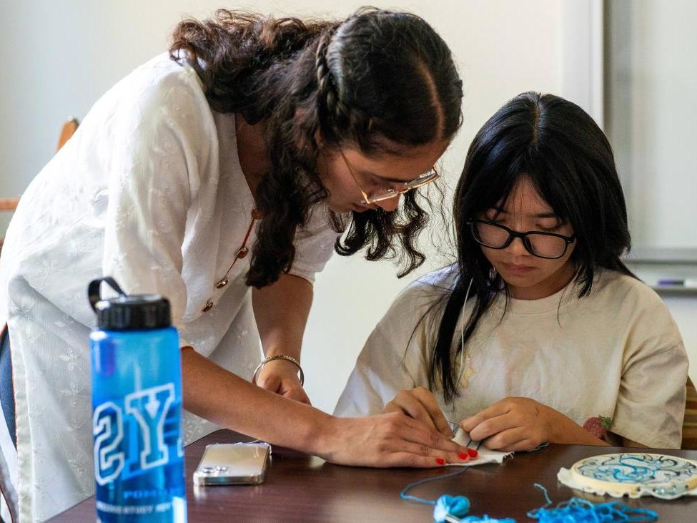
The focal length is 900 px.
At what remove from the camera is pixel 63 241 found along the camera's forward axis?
1.19 meters

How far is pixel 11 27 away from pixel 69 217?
1.70m

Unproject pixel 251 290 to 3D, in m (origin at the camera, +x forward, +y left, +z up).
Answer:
(1.54, 0.17, -0.05)

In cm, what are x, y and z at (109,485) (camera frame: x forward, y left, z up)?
(62, 16, -15)

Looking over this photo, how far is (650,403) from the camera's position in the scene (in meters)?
1.30

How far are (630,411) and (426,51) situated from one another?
638 millimetres

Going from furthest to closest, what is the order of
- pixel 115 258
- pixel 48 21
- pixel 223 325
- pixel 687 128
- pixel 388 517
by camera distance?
pixel 48 21 > pixel 687 128 > pixel 223 325 > pixel 115 258 > pixel 388 517

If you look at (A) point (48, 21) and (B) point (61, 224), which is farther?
(A) point (48, 21)

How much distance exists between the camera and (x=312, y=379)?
2521mm

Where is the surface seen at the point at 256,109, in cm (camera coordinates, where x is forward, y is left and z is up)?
(110, 11, 18)

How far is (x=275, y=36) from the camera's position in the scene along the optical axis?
1144 mm

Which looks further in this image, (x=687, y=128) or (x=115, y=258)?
(x=687, y=128)

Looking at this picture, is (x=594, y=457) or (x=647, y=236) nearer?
(x=594, y=457)

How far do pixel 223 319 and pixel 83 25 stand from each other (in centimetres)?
152

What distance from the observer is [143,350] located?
2.01 feet

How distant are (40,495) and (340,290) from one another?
4.35 ft

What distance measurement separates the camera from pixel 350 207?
1.14 meters

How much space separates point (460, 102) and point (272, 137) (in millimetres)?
230

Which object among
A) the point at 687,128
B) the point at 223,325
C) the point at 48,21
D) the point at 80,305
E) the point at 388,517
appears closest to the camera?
the point at 388,517

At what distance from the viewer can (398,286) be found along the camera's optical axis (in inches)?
94.5

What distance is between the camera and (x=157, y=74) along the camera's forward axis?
108cm

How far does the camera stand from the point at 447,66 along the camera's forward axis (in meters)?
1.04

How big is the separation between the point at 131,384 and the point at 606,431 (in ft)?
2.95
